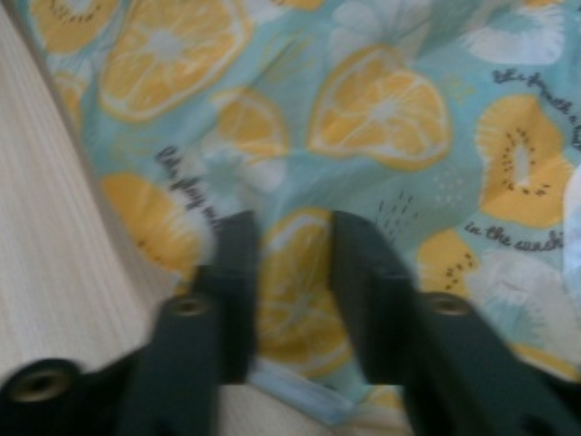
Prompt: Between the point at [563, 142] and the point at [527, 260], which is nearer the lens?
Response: point at [527, 260]

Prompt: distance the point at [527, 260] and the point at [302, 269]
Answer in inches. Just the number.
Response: 2.5

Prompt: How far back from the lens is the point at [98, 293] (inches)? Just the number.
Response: 4.9

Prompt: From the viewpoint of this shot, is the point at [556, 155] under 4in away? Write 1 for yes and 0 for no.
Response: 0

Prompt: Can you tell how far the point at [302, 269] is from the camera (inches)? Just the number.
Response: 3.9

